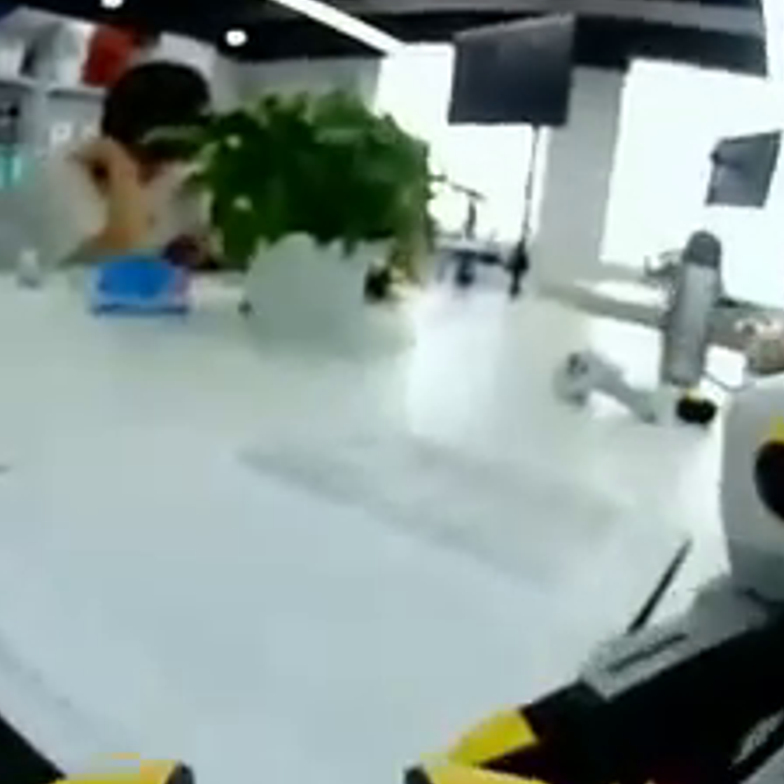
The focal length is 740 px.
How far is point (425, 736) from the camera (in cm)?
22.1
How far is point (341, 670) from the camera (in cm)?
25.1
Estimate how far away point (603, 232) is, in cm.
493.0
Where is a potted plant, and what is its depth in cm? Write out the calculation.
Pixel: (316, 183)
Endpoints: (219, 235), (433, 184)
Apparent size = √((433 - 219)² + (235 - 184)²) = 220 px
True size ≈ 25.3 cm
Distance from the camera = focal length · true size / apparent size = 740 · 25.3 / 220 = 85.1 cm
